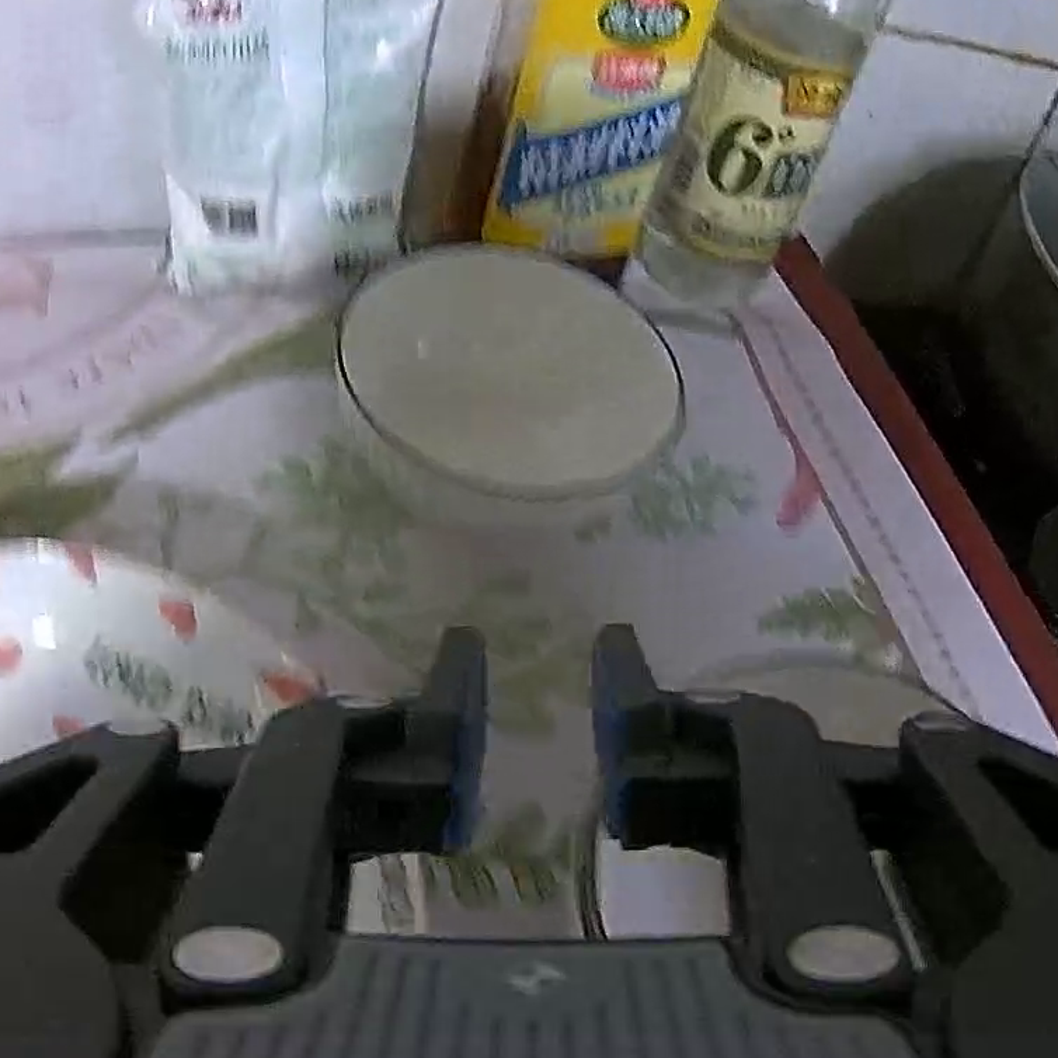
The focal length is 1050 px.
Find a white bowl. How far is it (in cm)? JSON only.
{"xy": [504, 386], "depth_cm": 38.5}
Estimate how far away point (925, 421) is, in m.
0.514
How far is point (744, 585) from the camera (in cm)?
39.3
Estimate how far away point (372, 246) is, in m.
0.437
